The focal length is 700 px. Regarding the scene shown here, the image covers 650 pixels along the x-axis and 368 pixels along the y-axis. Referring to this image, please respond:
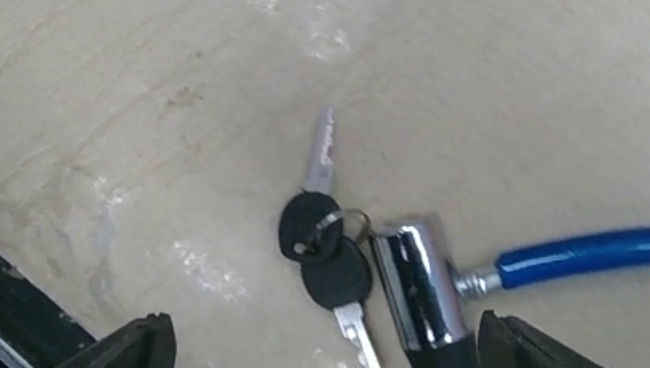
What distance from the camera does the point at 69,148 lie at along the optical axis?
0.863 ft

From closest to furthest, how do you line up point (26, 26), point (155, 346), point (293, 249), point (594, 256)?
point (155, 346)
point (594, 256)
point (293, 249)
point (26, 26)

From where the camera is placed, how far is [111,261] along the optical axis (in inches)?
10.28

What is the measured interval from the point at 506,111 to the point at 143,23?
0.436ft

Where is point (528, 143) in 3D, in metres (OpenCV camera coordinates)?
(0.068, -0.013, 0.232)

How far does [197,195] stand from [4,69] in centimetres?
9.0

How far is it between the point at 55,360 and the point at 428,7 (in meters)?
0.192

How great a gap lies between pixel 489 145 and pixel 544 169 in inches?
0.77

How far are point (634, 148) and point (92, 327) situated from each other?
20.3 centimetres

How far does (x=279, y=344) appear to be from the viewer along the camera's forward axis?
0.250 metres

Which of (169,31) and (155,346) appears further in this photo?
(169,31)

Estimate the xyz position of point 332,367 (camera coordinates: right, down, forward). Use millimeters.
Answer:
(3, 65, 246)

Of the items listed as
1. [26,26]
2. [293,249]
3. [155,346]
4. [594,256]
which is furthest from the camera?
[26,26]

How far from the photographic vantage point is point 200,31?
0.252m

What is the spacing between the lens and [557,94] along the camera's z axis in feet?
0.753

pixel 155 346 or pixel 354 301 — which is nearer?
pixel 155 346

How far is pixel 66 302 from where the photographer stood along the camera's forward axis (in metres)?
0.265

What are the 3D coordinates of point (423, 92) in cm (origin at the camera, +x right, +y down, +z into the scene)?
(3.4, -3.1, 23.8)

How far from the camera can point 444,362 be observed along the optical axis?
8.54 inches

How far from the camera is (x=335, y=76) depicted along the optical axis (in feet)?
0.798

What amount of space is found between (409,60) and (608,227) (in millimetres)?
86

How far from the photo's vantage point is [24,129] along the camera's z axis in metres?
0.266
